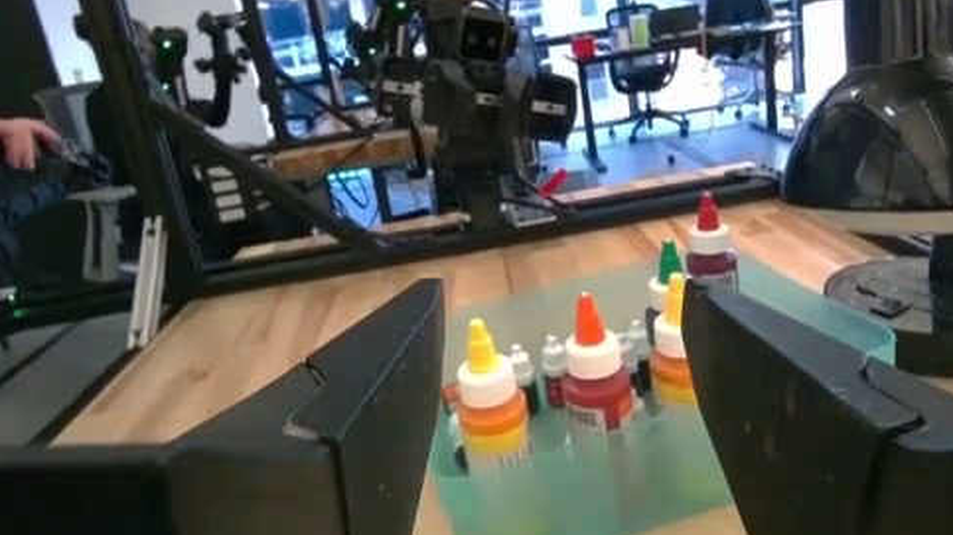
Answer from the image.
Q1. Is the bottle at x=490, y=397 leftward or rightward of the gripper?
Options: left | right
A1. left

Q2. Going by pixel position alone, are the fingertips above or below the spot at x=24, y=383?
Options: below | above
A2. above

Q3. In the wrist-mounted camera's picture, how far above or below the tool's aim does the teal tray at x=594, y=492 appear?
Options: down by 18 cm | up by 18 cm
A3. down by 18 cm

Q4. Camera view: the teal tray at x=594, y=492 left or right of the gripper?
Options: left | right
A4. right

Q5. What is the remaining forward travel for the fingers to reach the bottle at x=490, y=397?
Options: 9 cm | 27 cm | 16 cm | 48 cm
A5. 16 cm

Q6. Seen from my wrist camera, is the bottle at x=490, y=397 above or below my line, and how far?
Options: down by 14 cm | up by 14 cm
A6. down by 14 cm

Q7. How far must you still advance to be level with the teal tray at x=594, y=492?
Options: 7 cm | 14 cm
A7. 14 cm

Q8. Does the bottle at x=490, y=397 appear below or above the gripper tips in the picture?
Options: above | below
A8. below

